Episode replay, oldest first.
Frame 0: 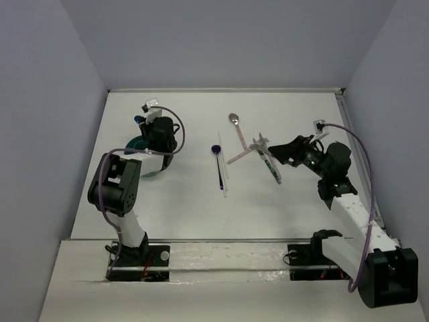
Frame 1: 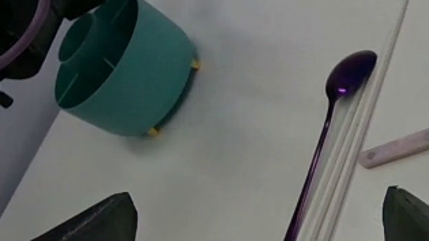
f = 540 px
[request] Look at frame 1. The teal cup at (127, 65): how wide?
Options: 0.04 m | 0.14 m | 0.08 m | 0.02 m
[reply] 0.14 m
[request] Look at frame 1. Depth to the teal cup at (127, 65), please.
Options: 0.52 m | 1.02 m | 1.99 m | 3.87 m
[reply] 0.52 m
